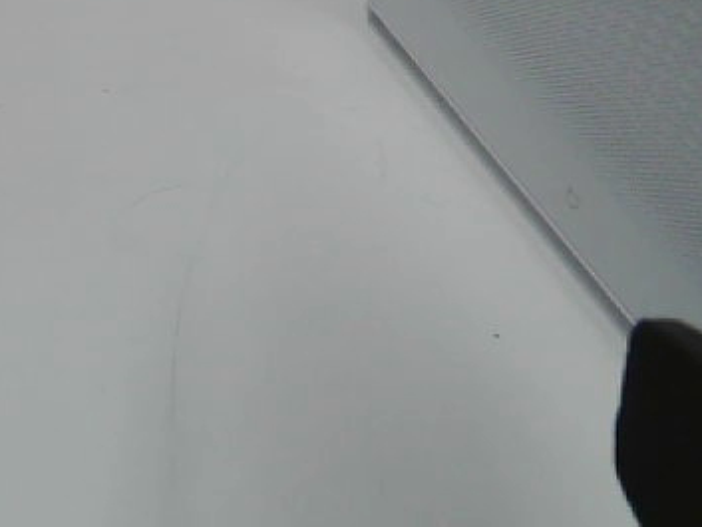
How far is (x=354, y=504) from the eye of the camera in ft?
1.275

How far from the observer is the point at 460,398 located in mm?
420

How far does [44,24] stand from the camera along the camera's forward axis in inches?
21.13

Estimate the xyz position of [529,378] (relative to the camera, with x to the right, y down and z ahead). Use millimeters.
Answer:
(74, 48, 428)

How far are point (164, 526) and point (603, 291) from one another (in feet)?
0.719

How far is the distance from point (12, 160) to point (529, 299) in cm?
25.8

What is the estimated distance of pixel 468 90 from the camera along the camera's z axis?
18.96 inches

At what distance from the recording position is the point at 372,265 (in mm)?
456

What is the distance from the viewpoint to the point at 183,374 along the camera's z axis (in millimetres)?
415

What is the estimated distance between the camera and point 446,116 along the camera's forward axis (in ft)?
1.691

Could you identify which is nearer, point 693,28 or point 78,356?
point 693,28

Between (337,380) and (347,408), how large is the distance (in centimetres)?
1.3

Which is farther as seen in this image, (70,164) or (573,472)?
(70,164)

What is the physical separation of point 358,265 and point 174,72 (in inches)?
6.23

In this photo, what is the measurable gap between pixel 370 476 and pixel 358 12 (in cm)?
28.0

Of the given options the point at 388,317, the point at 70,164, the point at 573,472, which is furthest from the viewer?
the point at 70,164

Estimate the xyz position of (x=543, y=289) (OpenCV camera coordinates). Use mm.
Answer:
(86, 11, 456)

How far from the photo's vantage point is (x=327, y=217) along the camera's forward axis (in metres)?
0.470

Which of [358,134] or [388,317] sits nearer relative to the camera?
[388,317]

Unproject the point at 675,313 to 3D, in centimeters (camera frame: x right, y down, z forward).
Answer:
(12.6, 1.9, 40.6)

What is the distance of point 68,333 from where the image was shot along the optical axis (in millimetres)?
421

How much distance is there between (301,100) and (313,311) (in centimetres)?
13.2

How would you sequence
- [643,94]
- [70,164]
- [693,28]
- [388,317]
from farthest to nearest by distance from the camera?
[70,164], [388,317], [643,94], [693,28]
